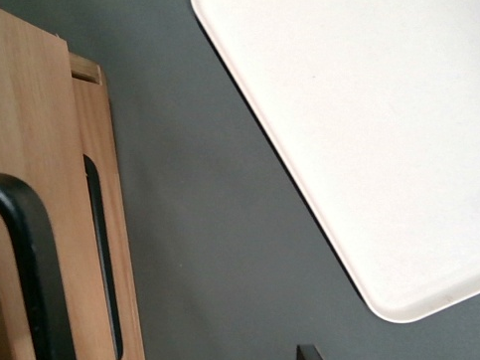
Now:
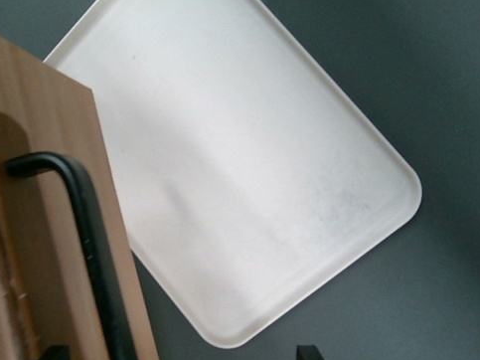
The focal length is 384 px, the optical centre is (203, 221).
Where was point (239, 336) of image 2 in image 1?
[410, 312]
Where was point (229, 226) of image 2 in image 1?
[431, 190]
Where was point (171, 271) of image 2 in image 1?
[345, 231]
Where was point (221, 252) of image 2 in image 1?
[413, 218]
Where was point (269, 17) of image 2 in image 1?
out of view
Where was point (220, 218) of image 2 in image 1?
[422, 179]
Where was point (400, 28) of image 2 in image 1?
out of view
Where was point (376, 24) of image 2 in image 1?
out of view
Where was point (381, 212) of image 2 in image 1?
out of view
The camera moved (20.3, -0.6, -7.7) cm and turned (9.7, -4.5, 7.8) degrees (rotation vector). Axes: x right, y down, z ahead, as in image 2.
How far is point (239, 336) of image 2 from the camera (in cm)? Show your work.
Match in image 1: (410, 312)
Lens distortion: small
With the camera's turn undone = (410, 312) rotated by (-9.7, 4.5, -7.8) degrees = (479, 356)
Parallax in x = 479 - 239 = 240 px
Pixels from centre = 479 - 203 = 276 px
Depth = (focal length · move right - pixels from centre · move ahead) / parallax = (384 · 20.3 - 276 · (-7.7)) / 240 = (7795.2 - (-2125.2)) / 240 = 9920.4 / 240 = 41.3 cm
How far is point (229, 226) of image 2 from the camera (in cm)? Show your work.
Match in image 1: (431, 190)
Lens distortion: small
With the camera's turn undone = (431, 190) rotated by (-9.7, 4.5, -7.8) degrees = (470, 221)
Parallax in x = 470 - 229 = 241 px
Pixels from centre = 470 - 203 = 267 px
Depth = (focal length · move right - pixels from centre · move ahead) / parallax = (384 · 20.3 - 267 · (-7.7)) / 241 = (7795.2 - (-2055.9)) / 241 = 9851.1 / 241 = 40.9 cm
